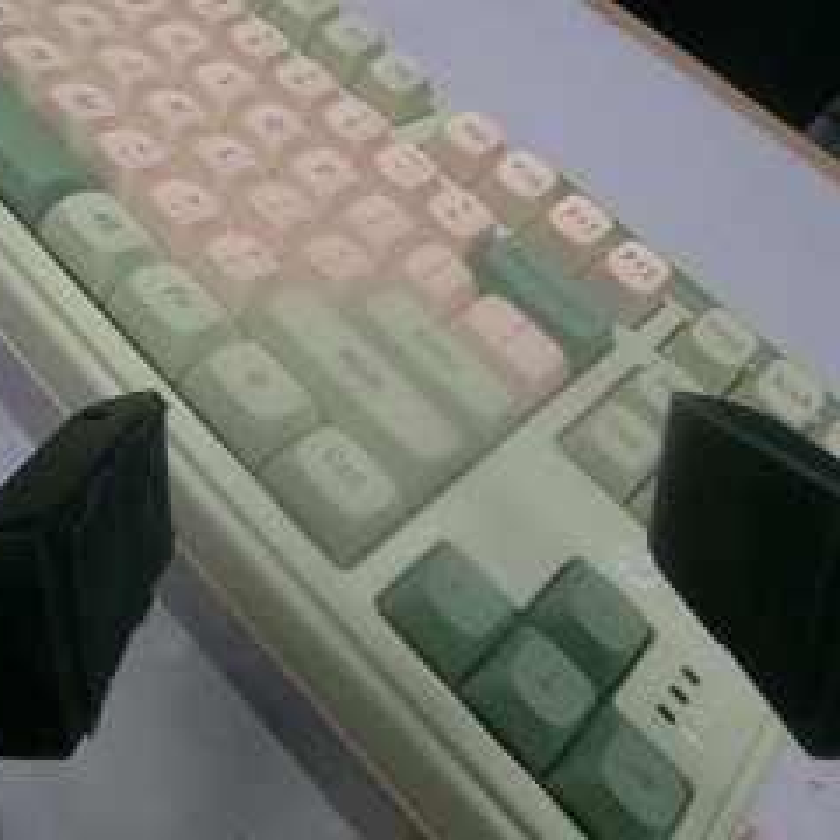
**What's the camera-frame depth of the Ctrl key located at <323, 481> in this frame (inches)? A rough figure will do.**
About 5 in.

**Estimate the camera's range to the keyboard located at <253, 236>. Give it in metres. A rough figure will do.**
Its depth is about 0.17 m.

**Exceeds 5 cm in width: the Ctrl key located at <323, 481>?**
Nope

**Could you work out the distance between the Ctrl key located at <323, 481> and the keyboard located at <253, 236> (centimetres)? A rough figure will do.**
Estimated: 6 cm.

